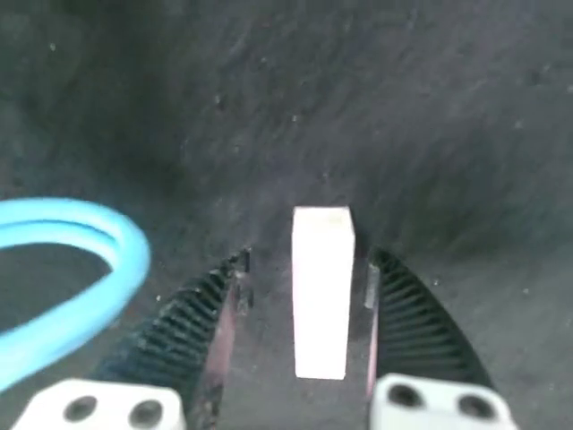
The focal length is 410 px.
depth from camera for the counter at <403, 107>
(in millimeters) Roughly is fine. Answer in JSON.
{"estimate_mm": 101}
Between the counter at <403, 107> and the spot at pixel <316, 121>, how far is it? (in millimeters) Roughly is fine. Answer in JSON.
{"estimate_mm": 22}
the depth at the white eraser at <320, 296>? (in millimeters) Roughly is fine. Answer in JSON.
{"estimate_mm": 126}
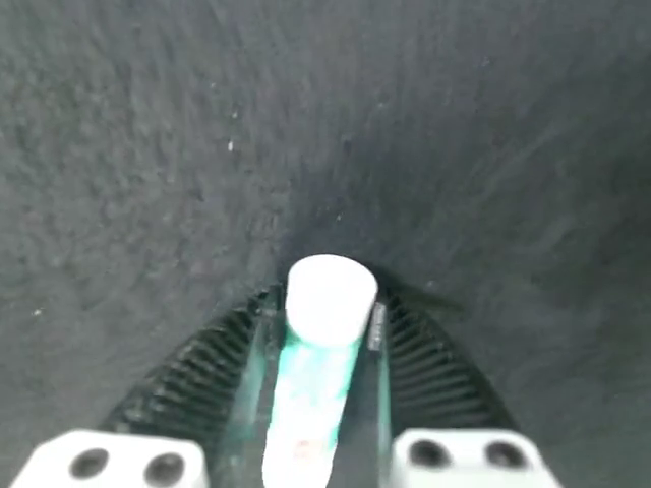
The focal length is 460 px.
depth from camera for the white-capped teal stick at <310, 397>
(in millimeters) Roughly is fine. Answer in JSON.
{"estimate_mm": 125}
Between the white-capped teal stick at <310, 397> and the spot at pixel <485, 196>, how far is it? (in millimeters) Roughly is fine. Answer in JSON.
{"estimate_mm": 69}
the depth at the spot at pixel <458, 272>? (in millimeters) Roughly is fine. Answer in JSON.
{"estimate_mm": 112}
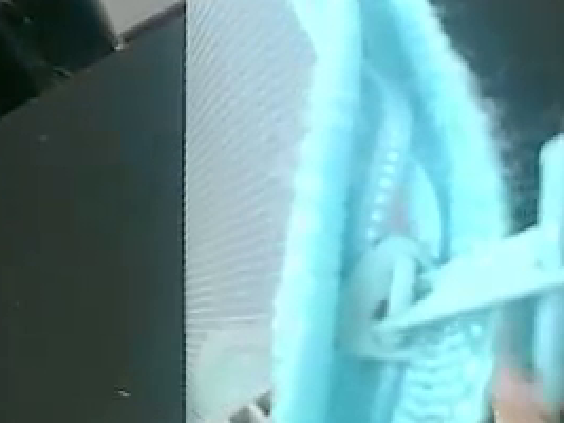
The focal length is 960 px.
depth from camera for the spot at pixel <176, 172>
(in millimeters) Roughly is fine. Answer in JSON.
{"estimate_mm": 372}
Between the spot at pixel <136, 261> and the spot at pixel <453, 193>, how far is it? (in millimeters) Roughly is fine. Answer in JSON.
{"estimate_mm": 262}
the depth at the spot at pixel <136, 149>? (in millimeters) Roughly is fine. Answer in JSON.
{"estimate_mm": 388}
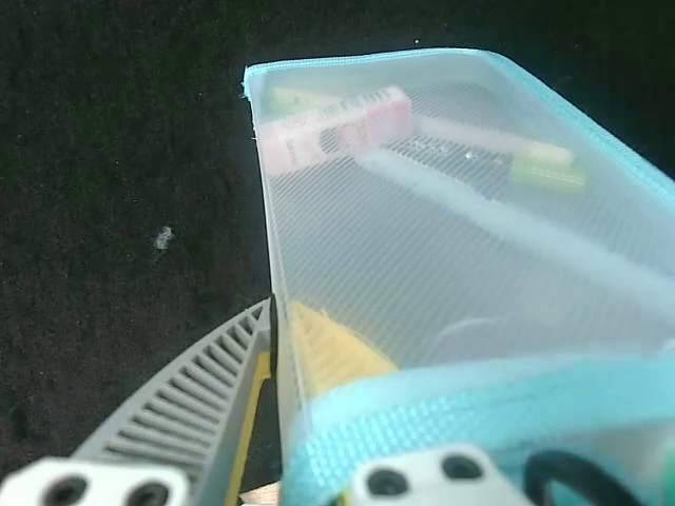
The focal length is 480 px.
depth from camera for the pouch at <422, 265>
(in millimeters) Roughly is fine. Answer in JSON.
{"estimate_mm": 188}
Between the spot at pixel <503, 26> and the pouch at <422, 265>, how far is it? (in millimeters) Roughly is fine. Answer in JSON.
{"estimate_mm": 130}
the depth at the spot at pixel <311, 110>? (in millimeters) Roughly is fine. Answer in JSON.
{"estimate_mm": 217}
